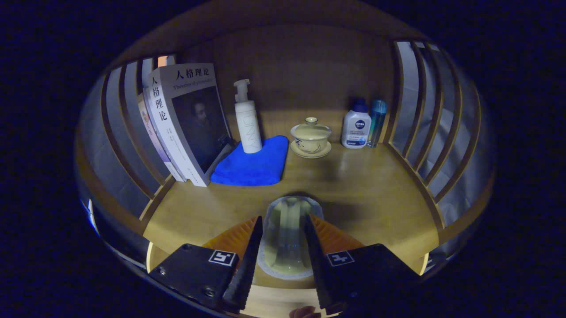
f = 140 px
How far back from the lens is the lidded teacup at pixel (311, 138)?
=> 25.6 cm
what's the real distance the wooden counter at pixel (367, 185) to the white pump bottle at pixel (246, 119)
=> 27.3 cm
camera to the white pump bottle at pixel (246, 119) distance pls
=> 27.5 cm
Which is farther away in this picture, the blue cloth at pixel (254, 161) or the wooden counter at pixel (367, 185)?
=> The blue cloth
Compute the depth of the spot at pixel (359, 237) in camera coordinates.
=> 14.0 cm
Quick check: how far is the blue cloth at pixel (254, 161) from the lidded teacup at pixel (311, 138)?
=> 11.7 cm
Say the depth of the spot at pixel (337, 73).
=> 23.1 cm
